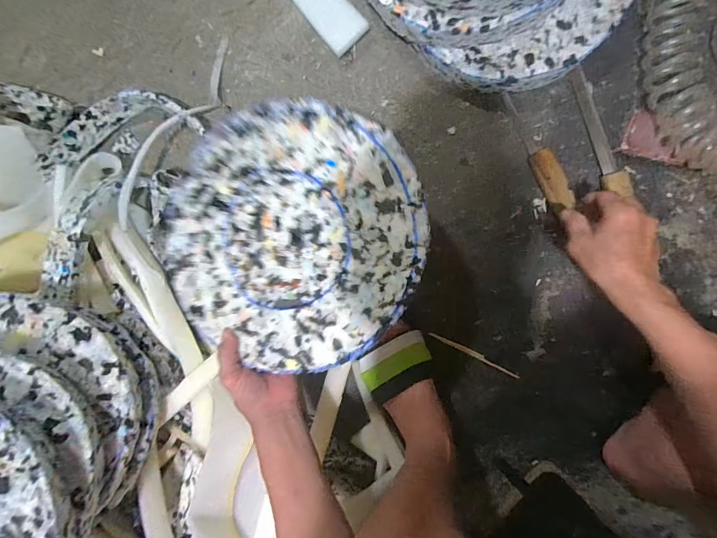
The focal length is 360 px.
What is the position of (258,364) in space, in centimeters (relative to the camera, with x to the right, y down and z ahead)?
(-11.6, 11.1, 41.8)

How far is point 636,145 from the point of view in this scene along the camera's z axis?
49.0 cm

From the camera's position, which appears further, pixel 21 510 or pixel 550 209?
pixel 550 209

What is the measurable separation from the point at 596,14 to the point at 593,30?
0.061 ft

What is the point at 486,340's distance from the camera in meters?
0.55

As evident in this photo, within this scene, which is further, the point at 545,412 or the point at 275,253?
the point at 545,412

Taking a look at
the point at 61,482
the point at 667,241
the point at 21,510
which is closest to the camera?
the point at 21,510

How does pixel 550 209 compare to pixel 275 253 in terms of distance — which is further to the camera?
pixel 550 209

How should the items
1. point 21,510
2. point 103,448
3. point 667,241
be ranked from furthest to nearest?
point 667,241, point 103,448, point 21,510

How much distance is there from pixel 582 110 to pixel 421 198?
312 mm

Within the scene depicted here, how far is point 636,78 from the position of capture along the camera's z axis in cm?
49.4

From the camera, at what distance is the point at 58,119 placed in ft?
1.71

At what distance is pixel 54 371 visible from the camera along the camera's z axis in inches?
16.23

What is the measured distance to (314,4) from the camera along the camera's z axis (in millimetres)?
527

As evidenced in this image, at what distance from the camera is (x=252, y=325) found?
0.42m

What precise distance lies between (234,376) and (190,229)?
0.18m

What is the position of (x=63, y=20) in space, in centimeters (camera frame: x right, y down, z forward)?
(-47.8, -40.3, 58.6)

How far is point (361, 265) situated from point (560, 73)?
374 millimetres

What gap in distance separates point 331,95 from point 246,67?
5.59 inches

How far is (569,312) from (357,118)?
0.41 m

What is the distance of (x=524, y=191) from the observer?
521 mm

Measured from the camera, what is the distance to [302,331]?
0.41 meters

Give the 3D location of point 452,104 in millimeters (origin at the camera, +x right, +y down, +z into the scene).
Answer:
(137, -238, 525)
